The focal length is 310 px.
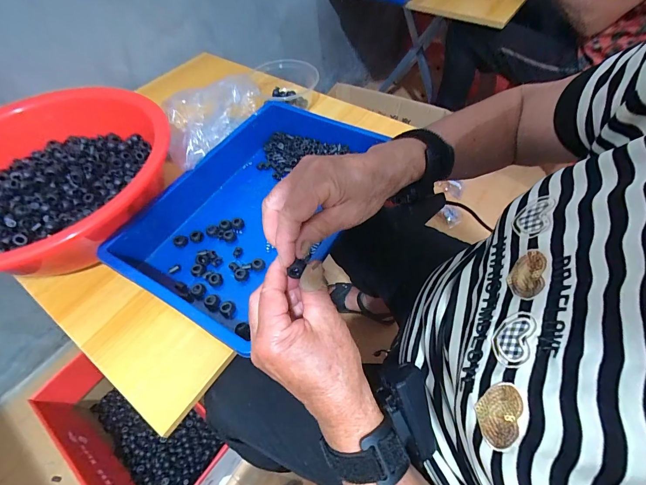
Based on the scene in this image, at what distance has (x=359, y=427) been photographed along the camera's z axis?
21.4 cm

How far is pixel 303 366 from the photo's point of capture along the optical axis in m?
0.21

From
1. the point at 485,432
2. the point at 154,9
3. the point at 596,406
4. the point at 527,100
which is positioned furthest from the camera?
the point at 154,9

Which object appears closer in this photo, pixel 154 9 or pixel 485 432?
pixel 485 432

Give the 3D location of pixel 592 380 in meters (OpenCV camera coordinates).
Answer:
(0.126, 0.065, 0.144)

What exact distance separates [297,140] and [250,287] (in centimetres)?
27.8

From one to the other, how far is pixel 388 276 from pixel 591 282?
0.37m

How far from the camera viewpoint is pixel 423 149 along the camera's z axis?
0.28 m

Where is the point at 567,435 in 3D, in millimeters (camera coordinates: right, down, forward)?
(114, 90, 143)

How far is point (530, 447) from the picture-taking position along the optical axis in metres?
0.15

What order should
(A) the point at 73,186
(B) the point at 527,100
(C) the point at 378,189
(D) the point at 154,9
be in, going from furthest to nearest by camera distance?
(D) the point at 154,9, (A) the point at 73,186, (B) the point at 527,100, (C) the point at 378,189

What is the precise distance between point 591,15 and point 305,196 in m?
0.98

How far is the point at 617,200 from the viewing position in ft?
0.58

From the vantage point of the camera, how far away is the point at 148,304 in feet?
1.31

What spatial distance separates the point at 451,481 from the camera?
0.26m

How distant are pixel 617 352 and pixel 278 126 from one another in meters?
0.53

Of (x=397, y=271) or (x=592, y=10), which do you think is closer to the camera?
(x=397, y=271)

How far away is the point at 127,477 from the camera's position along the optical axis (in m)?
0.61

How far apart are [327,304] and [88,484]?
0.64 metres

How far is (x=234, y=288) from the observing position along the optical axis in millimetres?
406

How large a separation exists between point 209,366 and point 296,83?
0.62 metres

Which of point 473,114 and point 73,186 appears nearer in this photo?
point 473,114

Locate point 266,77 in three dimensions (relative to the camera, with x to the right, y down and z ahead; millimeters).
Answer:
(-129, -377, 704)
